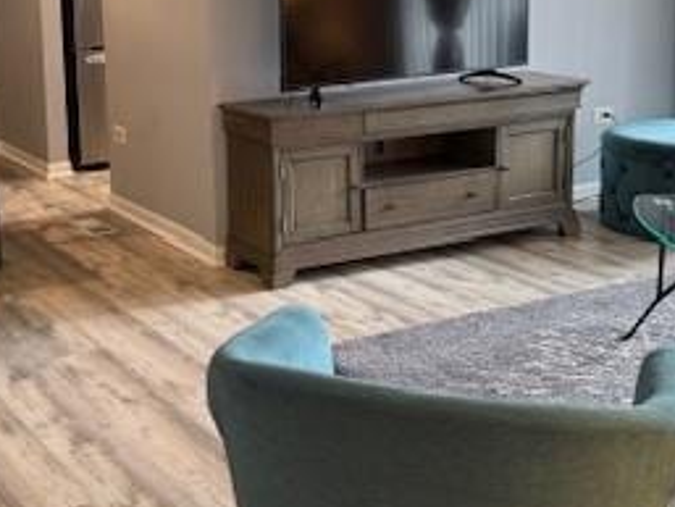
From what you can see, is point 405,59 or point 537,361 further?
point 405,59

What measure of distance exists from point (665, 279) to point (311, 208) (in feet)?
4.47

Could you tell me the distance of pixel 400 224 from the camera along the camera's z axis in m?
4.85

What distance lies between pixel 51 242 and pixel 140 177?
0.52m

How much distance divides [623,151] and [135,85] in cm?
215

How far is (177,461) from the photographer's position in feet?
10.5

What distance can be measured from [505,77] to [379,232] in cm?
91

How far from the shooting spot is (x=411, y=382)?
371cm

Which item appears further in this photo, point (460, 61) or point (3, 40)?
point (3, 40)

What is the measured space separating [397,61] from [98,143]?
2.30 meters

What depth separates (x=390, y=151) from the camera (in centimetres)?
511

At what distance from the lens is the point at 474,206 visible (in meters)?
5.03

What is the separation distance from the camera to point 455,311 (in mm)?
4369

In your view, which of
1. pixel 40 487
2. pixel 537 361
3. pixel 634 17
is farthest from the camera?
pixel 634 17

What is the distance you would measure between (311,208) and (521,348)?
103 cm

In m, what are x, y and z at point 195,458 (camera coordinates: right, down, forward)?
(-0.39, 0.55, 3.22)

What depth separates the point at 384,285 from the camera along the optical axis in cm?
468

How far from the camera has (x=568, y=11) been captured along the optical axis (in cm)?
559

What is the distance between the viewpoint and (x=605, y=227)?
18.0 feet

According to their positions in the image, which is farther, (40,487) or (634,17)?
(634,17)

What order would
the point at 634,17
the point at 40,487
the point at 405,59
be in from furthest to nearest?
the point at 634,17
the point at 405,59
the point at 40,487

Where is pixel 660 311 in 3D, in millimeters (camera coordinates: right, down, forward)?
(1097, 186, 4300)

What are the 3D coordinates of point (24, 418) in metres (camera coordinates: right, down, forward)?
(-0.92, 0.49, 3.44)
